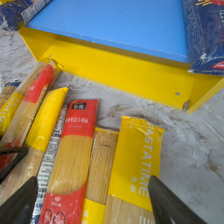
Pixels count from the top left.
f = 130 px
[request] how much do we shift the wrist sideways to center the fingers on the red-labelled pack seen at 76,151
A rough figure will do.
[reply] Centering the tool tip on the red-labelled pack seen at 76,151 calls for a sideways translation of 3 centimeters to the left.
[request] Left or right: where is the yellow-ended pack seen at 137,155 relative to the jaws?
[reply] The yellow-ended pack seen at 137,155 is positioned to the gripper's right.
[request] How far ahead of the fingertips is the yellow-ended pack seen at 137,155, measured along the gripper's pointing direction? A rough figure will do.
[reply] Along the tool axis, the yellow-ended pack seen at 137,155 sits beyond the tool tip by 11 centimeters.
